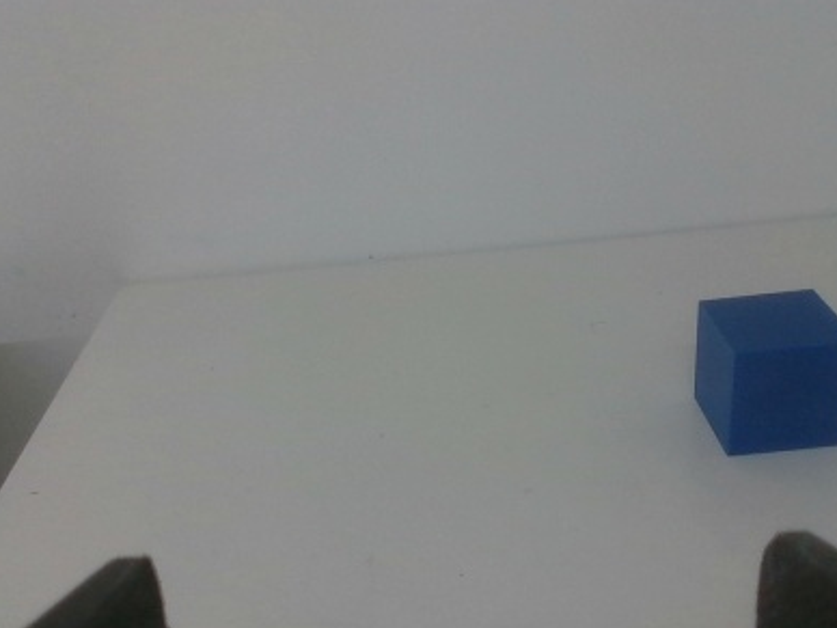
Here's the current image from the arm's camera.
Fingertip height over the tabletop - 0.156 meters
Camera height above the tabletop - 0.239 meters
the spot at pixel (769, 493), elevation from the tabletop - 0.000 meters
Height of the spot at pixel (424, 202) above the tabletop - 0.037 meters
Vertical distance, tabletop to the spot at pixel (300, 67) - 0.125 meters
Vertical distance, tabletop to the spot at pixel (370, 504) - 0.000 meters
